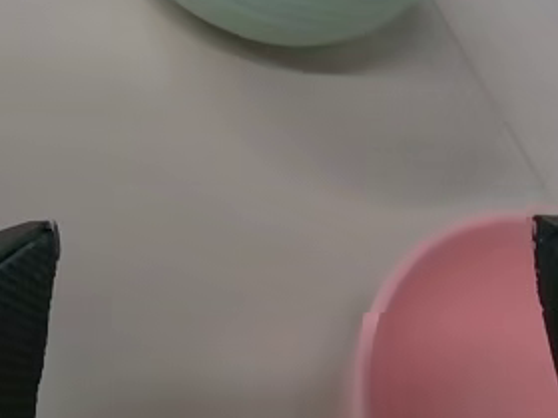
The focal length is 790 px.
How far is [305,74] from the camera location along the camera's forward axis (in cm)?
29.3

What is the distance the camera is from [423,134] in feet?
0.978

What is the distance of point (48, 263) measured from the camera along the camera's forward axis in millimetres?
98

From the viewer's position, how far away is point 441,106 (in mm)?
313

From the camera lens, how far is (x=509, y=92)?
33.5 cm

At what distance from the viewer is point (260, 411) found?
18.9 cm

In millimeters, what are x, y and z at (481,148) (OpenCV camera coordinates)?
(77, -24, 306)

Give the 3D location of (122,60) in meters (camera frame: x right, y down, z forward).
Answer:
(-0.053, -0.051, 0.262)

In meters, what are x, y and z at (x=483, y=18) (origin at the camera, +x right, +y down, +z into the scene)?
(0.094, -0.088, 0.362)

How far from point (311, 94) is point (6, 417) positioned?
0.723ft

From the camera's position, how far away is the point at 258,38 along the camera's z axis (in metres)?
0.279

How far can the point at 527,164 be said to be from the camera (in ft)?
1.022

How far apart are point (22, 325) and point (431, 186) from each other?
21.3 cm

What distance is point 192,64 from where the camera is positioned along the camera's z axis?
0.273 meters
